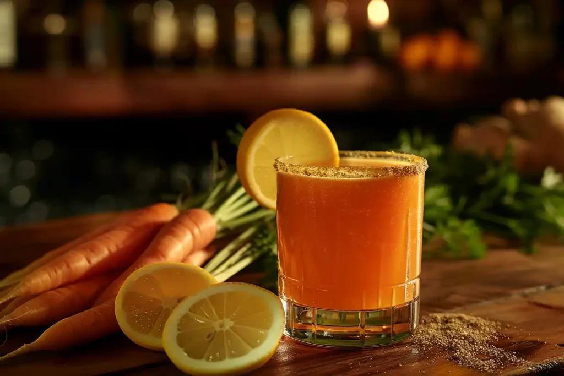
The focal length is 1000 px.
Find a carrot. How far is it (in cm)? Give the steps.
Location: (171, 244)
Edges: (94, 303), (211, 215)
Size in the image = √((211 - 94)² + (303 - 215)²) = 146 px
Actual size ≈ 8.9 cm
Depth = focal length × actual size / size in the image = 1000 × 8.9 / 146 = 61.0 cm
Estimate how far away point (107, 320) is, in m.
0.532
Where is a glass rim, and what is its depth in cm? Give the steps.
Location: (358, 170)
Edges: (275, 168), (427, 164)
Size in the image = √((427 - 275)² + (168 - 164)²) = 152 px
Actual size ≈ 8.0 cm
Depth = focal length × actual size / size in the image = 1000 × 8.0 / 152 = 52.6 cm
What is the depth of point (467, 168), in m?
0.849
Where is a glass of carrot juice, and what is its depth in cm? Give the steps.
Location: (351, 248)
Edges: (346, 346), (354, 151)
Size in the image = √((354 - 346)² + (346 - 151)²) = 195 px
Actual size ≈ 10.2 cm
Depth = focal length × actual size / size in the image = 1000 × 10.2 / 195 = 52.3 cm
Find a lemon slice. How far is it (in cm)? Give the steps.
Location: (156, 299)
Edges: (121, 331), (194, 265)
Size in the image = √((194 - 121)² + (331 - 265)²) = 98 px
Actual size ≈ 5.1 cm
Depth = focal length × actual size / size in the image = 1000 × 5.1 / 98 = 52.0 cm
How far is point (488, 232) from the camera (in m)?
0.798
